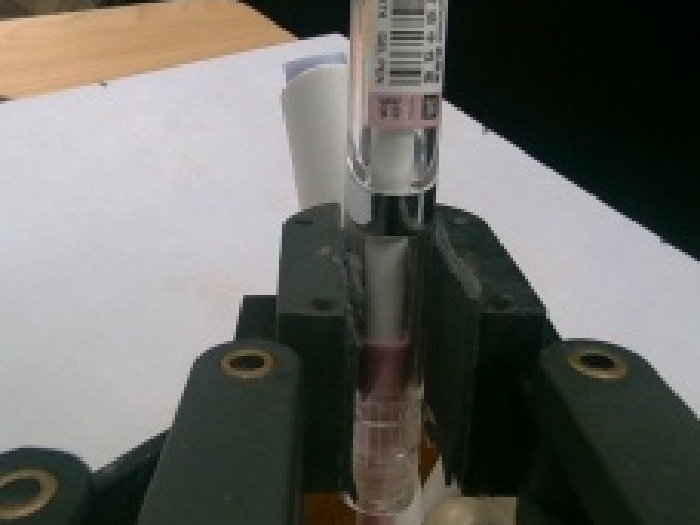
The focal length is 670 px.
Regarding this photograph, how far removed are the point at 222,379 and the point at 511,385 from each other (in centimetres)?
3.4

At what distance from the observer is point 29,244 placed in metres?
0.22

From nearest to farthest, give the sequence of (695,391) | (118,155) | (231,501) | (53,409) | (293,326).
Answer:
(231,501)
(293,326)
(53,409)
(118,155)
(695,391)

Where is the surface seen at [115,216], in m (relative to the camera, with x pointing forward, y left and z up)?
(0.249, 0.090, 0.018)

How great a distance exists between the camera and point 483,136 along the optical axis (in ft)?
1.35

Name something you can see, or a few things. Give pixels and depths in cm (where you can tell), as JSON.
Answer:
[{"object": "roll", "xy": [314, 133]}, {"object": "pen", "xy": [397, 115], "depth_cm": 8.8}]

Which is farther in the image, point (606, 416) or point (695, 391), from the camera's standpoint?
point (695, 391)

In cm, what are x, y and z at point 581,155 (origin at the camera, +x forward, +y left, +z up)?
(85.2, -29.0, 13.5)

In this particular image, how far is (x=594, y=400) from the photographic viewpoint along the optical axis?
0.07 metres

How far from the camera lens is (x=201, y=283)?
239mm

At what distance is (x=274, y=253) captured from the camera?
265 mm

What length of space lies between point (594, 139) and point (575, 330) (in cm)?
60.4

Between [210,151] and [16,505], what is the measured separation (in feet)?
0.84

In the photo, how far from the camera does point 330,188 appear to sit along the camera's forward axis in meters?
0.17

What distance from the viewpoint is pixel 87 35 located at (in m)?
0.38

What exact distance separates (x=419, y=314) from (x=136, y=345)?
0.454ft

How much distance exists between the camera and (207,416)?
64 millimetres

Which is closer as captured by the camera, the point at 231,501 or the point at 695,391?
the point at 231,501
